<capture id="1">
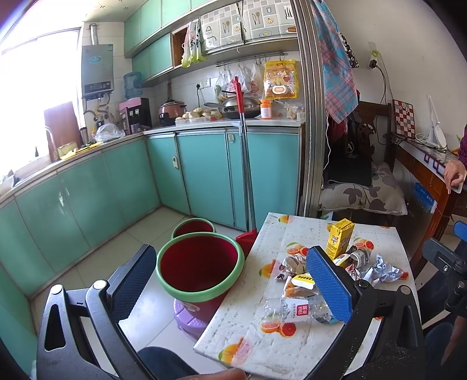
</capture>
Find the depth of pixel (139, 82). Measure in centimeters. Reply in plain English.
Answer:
Depth: 146.1 cm.
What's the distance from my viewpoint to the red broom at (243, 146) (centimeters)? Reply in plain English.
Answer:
Looks like 80.3 cm.
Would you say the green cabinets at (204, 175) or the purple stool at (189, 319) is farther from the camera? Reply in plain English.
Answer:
The farther one is the green cabinets.
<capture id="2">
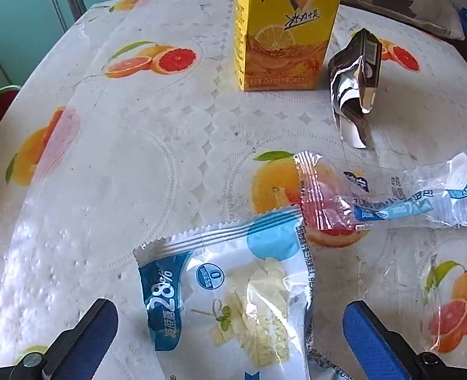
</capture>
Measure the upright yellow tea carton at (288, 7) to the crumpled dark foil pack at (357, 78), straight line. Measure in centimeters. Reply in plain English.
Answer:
Roughly 5.6 cm.
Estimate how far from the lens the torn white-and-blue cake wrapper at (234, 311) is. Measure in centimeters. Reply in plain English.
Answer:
It's 11.0 cm away.
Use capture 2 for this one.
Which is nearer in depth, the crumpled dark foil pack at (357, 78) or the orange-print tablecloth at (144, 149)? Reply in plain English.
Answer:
I'd say the crumpled dark foil pack.
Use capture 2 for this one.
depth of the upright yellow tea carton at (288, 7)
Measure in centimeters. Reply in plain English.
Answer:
12.8 cm, roughly.
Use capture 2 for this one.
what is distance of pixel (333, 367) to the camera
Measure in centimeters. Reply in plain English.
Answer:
8.8 cm from the camera.
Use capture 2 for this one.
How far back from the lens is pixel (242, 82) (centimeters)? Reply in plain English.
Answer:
The camera is 17.9 cm from pixel (242, 82).
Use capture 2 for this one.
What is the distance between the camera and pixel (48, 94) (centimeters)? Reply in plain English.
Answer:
Pixel (48, 94) sits about 18.9 cm away.
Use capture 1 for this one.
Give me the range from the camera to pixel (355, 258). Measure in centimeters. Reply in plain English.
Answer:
33.8 cm or so.
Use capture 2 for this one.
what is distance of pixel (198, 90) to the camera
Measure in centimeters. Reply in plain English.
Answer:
18.1 cm or so.
